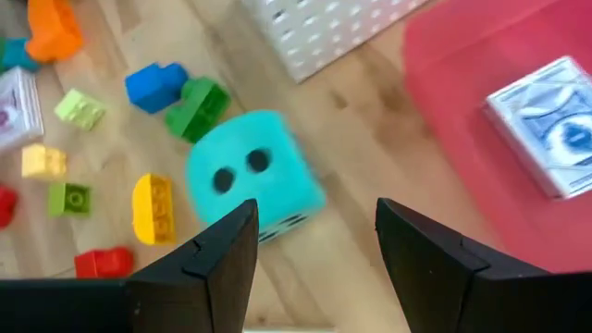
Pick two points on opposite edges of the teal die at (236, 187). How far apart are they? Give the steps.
Actual span ≈ 8.0 cm
Edge pixels: (196, 209), (299, 153)
Apparent span = √((299 - 196)² + (209 - 153)²) = 117 px
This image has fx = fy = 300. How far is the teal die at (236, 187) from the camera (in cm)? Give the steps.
Depth = focal length × actual span / apparent span = 300 × 8.0 / 117 = 20.5 cm
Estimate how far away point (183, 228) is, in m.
0.29
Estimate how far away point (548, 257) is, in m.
0.22
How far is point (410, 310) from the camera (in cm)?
8.3
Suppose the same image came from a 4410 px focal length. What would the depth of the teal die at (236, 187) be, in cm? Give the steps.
Depth = focal length × actual span / apparent span = 4410 × 8.0 / 117 = 301.5 cm
